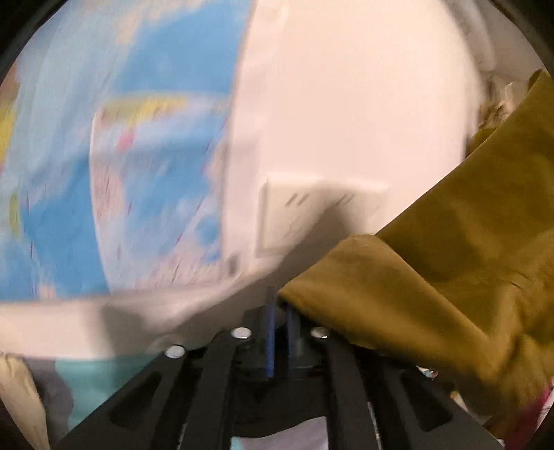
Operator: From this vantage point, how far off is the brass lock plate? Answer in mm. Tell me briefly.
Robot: There isn't a brass lock plate in this view.
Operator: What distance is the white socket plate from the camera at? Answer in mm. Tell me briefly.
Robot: That's 270 mm.
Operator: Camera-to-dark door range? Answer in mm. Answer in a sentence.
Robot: I don't see the dark door anywhere in the frame.
